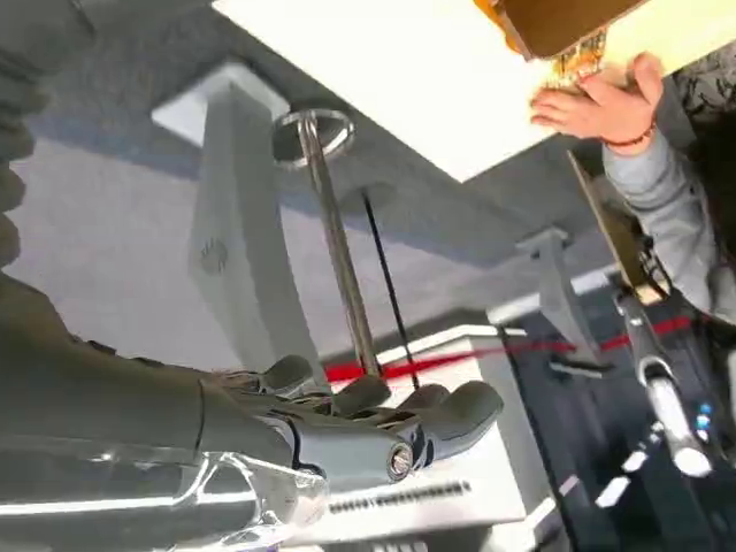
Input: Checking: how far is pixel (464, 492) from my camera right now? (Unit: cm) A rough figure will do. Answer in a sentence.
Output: Pixel (464, 492) appears at a camera distance of 503 centimetres.
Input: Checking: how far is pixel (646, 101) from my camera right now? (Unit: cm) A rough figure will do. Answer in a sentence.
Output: Pixel (646, 101) appears at a camera distance of 53 centimetres.
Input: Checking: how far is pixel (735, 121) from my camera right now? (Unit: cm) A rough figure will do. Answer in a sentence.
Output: Pixel (735, 121) appears at a camera distance of 76 centimetres.
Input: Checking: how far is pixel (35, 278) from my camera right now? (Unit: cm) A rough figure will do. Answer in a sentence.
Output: Pixel (35, 278) appears at a camera distance of 217 centimetres.
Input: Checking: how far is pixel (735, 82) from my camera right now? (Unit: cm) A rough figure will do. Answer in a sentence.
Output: Pixel (735, 82) appears at a camera distance of 75 centimetres.
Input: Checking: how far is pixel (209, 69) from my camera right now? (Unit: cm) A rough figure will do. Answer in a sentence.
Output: Pixel (209, 69) appears at a camera distance of 137 centimetres.
